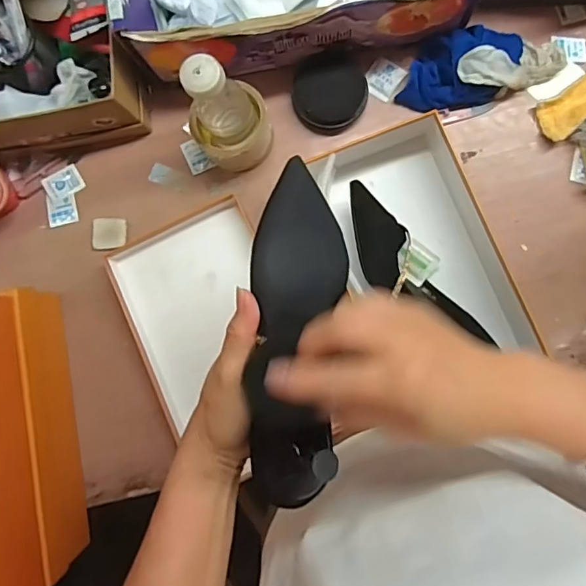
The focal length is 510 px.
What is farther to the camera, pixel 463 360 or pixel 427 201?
pixel 427 201

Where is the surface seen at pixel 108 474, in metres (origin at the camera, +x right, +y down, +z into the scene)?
(-0.208, 0.197, 0.654)

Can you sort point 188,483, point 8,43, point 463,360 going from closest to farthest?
point 463,360 < point 188,483 < point 8,43

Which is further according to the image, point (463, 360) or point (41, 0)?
point (41, 0)

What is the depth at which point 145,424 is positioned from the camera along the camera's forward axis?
65.9 cm

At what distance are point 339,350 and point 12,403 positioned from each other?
15.37 inches

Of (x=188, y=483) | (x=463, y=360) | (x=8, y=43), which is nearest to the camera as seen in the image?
(x=463, y=360)

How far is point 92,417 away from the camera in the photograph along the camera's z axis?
0.662 meters

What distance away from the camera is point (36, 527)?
1.831 feet

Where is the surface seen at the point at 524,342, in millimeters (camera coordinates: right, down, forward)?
(271, 51, 601)

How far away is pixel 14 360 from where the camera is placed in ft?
1.830

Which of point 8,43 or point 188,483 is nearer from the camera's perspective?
point 188,483

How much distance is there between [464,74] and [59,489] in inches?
25.26

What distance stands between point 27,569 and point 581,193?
2.282ft

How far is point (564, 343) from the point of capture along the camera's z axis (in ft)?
1.964

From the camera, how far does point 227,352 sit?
1.160 feet

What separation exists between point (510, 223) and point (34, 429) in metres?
0.573

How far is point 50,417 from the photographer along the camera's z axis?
0.603 metres

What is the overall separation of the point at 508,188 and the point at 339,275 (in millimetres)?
350

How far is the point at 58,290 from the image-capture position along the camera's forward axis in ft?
2.190

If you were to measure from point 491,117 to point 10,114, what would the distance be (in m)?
0.566

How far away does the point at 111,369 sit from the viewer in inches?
25.98

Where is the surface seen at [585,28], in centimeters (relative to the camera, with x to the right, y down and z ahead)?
(38.5, -34.7, 59.7)
